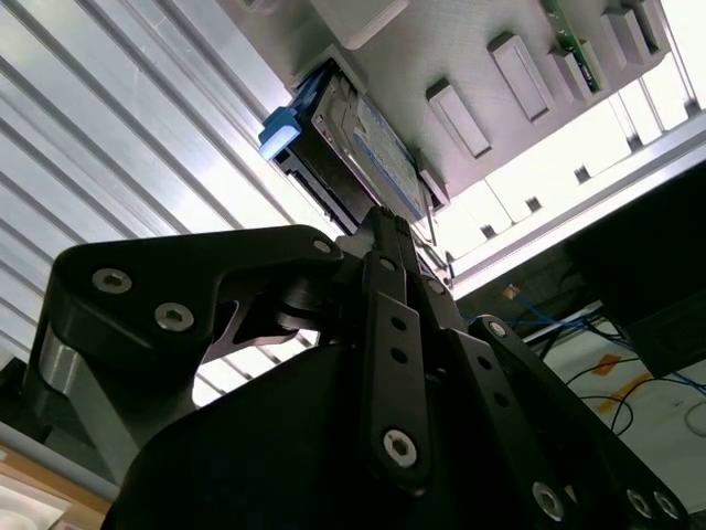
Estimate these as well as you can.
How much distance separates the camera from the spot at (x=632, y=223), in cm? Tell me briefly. 121.4 cm.
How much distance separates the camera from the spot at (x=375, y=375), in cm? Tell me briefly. 7.7 cm.
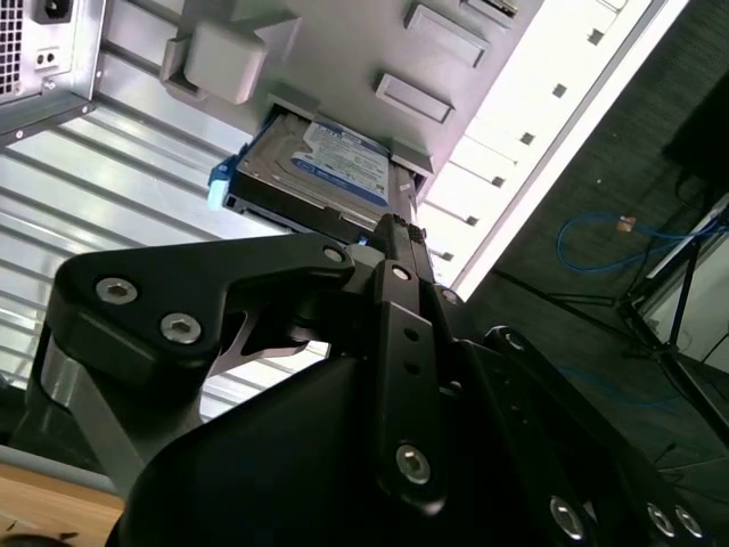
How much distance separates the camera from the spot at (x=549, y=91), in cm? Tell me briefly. 33.2 cm.
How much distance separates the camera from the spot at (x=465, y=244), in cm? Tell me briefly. 40.2 cm.
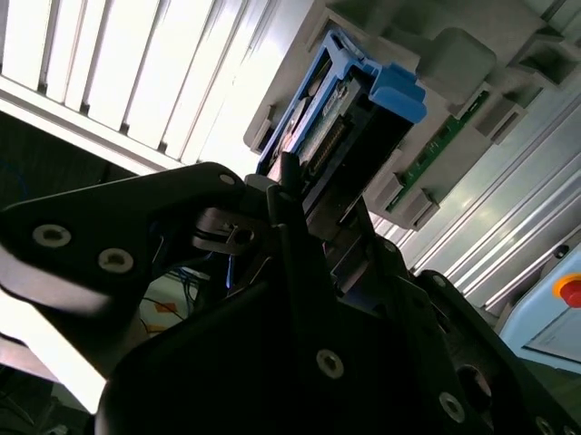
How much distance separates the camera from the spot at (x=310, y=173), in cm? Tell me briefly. 13.0 cm.
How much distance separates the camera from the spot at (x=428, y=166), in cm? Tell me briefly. 32.7 cm.
